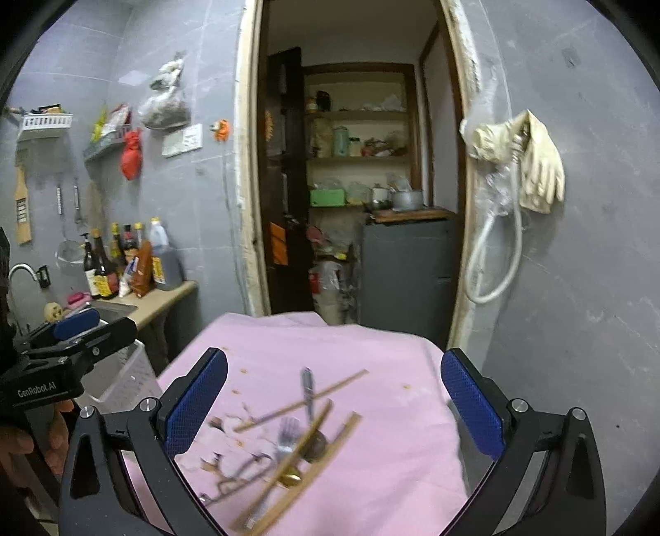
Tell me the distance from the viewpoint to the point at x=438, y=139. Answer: about 53.3 inches
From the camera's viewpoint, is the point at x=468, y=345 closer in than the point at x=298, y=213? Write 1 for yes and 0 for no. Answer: 1
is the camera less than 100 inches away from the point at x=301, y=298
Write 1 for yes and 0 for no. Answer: 1
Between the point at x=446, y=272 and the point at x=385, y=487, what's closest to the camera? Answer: the point at x=385, y=487
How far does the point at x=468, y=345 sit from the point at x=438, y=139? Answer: about 50.3 inches
